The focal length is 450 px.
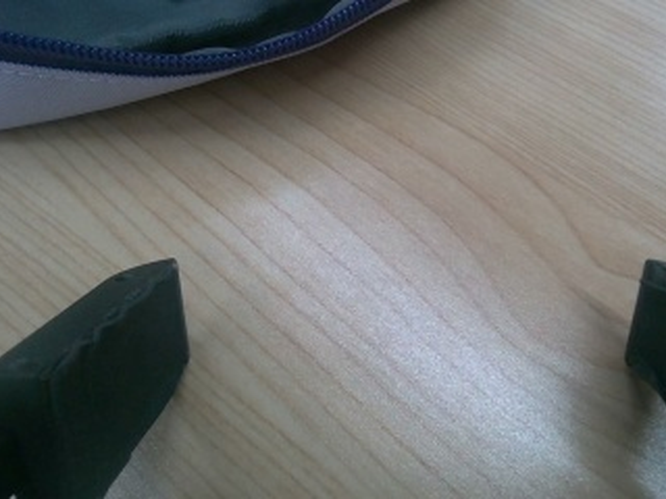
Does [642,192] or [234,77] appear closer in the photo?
[642,192]

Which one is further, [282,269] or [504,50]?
[504,50]

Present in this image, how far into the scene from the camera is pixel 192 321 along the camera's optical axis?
102mm

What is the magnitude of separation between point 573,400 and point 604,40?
0.366ft

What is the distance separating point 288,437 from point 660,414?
0.246 feet

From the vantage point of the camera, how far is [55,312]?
10.5 cm

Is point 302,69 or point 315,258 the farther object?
point 302,69

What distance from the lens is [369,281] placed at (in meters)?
0.103

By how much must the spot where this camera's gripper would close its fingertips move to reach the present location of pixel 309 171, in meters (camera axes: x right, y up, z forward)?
(-0.023, 0.027, 0.007)

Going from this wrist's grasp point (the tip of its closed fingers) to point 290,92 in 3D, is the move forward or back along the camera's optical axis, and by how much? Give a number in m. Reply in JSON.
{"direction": "forward", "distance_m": 0.020}

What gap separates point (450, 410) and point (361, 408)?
1.8cm

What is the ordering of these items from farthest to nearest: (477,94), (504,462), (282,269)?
(477,94), (282,269), (504,462)

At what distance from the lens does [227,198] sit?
0.116m

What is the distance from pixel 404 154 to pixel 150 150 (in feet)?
0.223

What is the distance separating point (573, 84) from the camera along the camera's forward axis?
0.126 metres

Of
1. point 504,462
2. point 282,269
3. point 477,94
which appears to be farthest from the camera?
point 477,94

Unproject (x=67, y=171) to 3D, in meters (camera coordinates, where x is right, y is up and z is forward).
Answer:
(-0.069, 0.021, 0.123)

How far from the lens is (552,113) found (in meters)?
0.122

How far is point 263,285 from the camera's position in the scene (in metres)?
0.105

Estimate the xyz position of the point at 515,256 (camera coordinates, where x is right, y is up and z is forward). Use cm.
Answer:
(4.3, -0.2, 10.3)

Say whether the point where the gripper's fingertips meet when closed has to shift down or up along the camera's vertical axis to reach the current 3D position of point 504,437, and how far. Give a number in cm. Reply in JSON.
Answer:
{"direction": "down", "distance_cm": 3.1}

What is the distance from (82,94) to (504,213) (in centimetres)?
10.5

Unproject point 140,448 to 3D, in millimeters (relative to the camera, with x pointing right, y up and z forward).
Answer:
(-37, -39, 91)

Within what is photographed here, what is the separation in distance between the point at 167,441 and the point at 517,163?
104 mm

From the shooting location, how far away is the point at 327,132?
4.87 inches

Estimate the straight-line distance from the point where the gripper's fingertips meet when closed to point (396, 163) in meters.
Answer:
0.030

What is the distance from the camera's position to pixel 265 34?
0.424 feet
